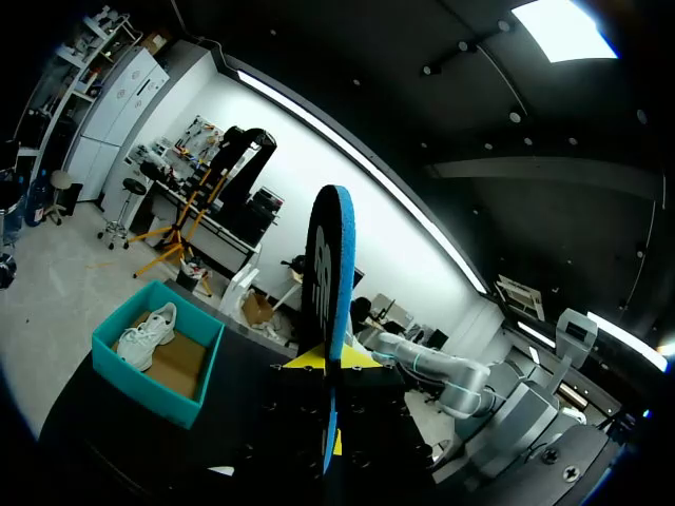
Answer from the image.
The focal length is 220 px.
Operator: Measure the straight-line distance from the spot at pixel (x=350, y=104) to the spot at pixel (x=284, y=124). (Unit: feet)
Robot: Somewhere around 3 feet.
Operator: Seen from the camera, which is farther off, the spot at pixel (x=350, y=104) or the spot at pixel (x=165, y=295)?
Robot: My answer is the spot at pixel (x=350, y=104).
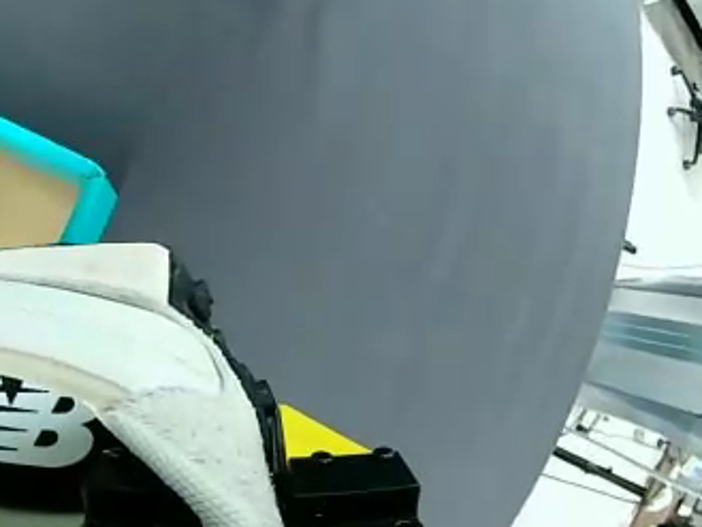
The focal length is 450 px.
Operator: Measure the straight-line distance from the spot at pixel (x=182, y=69) to the spot at pixel (x=99, y=263). (Unit: feet)
Robot: Somewhere around 1 foot.
Operator: Seen from the camera, which is farther off, the spot at pixel (x=562, y=237) or the spot at pixel (x=474, y=114)?
Robot: My answer is the spot at pixel (x=562, y=237).
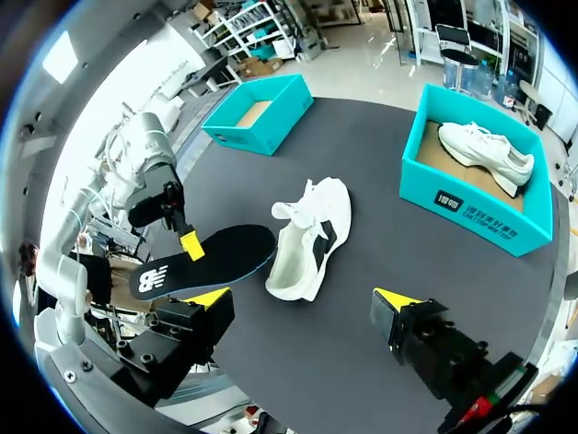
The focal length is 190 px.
Operator: Seen from the camera, which is farther off, the spot at pixel (x=381, y=229) or the spot at pixel (x=321, y=163)?
Robot: My answer is the spot at pixel (x=321, y=163).
